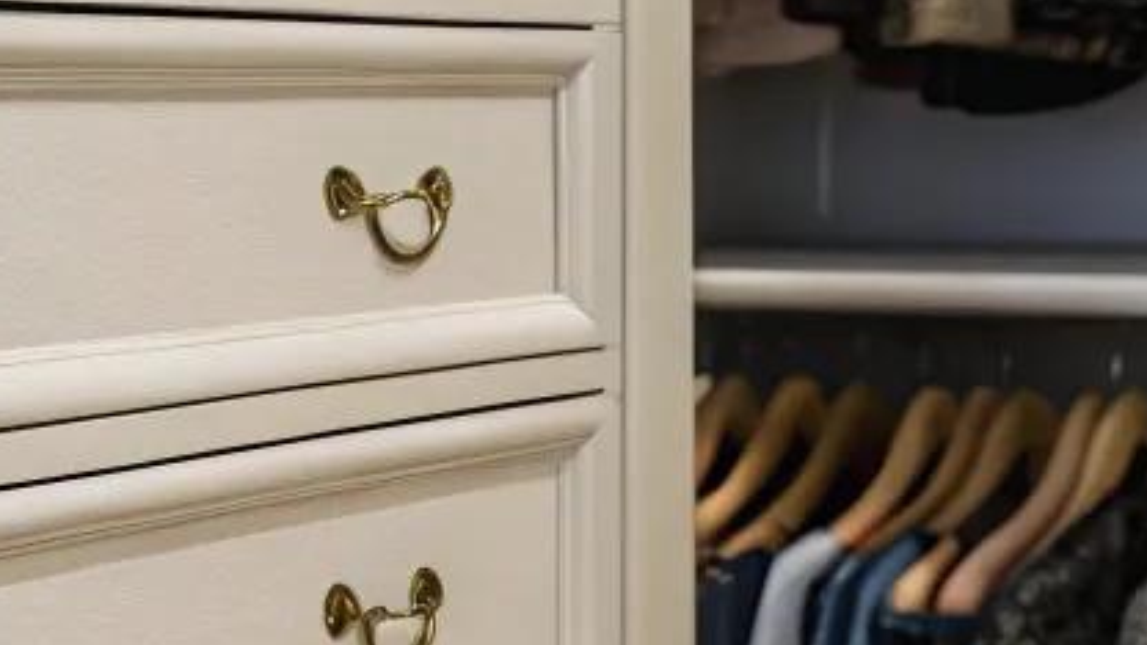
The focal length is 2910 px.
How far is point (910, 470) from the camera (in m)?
2.21
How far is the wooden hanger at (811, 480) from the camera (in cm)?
229.0
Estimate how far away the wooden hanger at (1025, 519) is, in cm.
206.8
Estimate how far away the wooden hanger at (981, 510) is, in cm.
220.1
